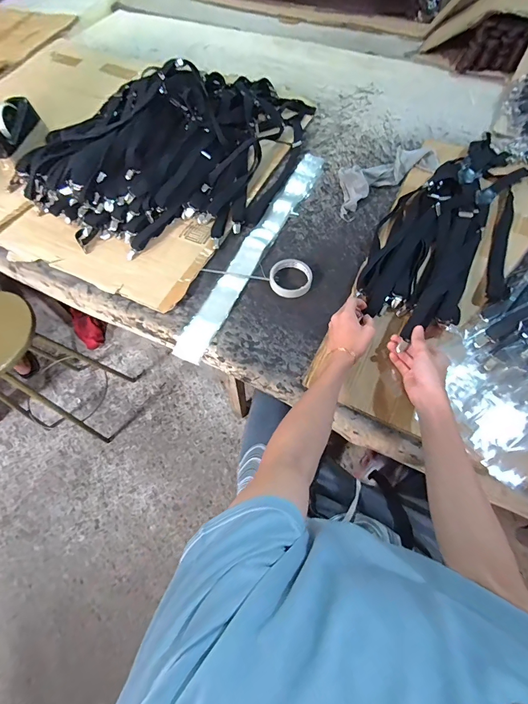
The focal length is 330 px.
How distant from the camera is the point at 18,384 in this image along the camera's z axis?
995 mm

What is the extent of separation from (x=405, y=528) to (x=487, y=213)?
2.211ft

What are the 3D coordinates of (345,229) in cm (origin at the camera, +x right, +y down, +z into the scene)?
(19.2, -28.9, 79.0)

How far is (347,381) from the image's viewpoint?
600 mm

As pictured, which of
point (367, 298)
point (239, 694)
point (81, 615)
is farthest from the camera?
point (81, 615)

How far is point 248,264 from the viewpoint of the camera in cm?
74.6

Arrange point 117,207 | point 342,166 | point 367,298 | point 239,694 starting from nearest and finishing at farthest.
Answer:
1. point 239,694
2. point 367,298
3. point 117,207
4. point 342,166

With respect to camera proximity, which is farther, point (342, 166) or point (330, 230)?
point (342, 166)

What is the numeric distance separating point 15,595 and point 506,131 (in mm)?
2142

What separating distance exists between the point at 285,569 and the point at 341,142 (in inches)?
41.40

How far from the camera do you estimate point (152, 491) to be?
130.7cm

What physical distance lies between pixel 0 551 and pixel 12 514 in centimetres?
12.2

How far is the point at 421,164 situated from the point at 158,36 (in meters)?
1.180

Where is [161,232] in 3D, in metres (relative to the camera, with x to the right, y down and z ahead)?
(-0.247, -0.286, 0.801)

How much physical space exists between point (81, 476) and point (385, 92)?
5.683 ft

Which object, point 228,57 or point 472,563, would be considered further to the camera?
point 228,57

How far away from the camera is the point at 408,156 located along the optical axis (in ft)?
2.752

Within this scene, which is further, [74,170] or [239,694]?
[74,170]

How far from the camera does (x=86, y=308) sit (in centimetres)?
76.2

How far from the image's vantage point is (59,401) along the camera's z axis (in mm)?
1496

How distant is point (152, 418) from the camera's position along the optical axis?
1434mm

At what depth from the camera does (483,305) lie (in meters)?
0.645

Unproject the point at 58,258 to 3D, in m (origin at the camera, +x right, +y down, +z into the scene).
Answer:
(-0.481, -0.219, 0.782)
